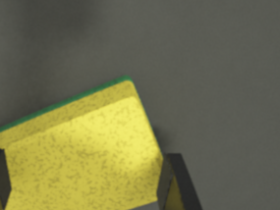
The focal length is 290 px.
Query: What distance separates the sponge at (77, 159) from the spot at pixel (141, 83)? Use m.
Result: Roughly 0.047 m.
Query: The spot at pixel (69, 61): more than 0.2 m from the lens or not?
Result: No.
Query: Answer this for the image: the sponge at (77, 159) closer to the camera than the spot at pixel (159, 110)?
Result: Yes.
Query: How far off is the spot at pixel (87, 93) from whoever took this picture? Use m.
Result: Roughly 0.128 m.
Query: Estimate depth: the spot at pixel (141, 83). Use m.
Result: Roughly 0.134 m.
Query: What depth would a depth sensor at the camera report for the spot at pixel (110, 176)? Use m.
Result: Roughly 0.124 m.
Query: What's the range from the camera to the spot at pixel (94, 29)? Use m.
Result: Roughly 0.120 m.
